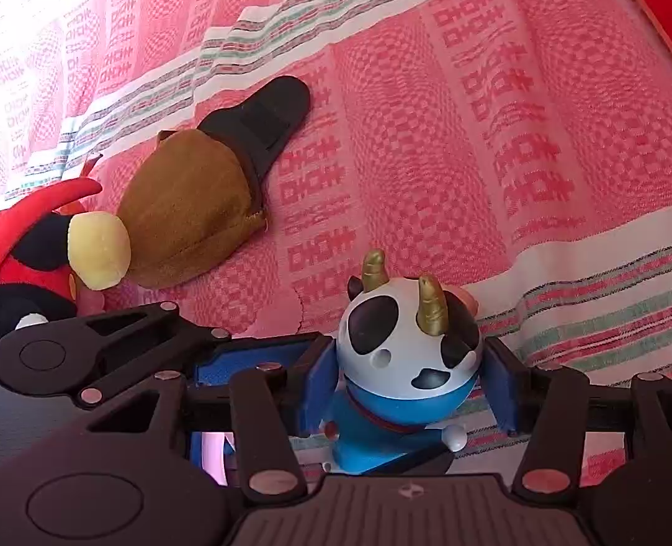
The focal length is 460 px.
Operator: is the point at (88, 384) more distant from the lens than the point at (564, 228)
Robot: no
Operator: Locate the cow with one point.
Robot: (408, 349)
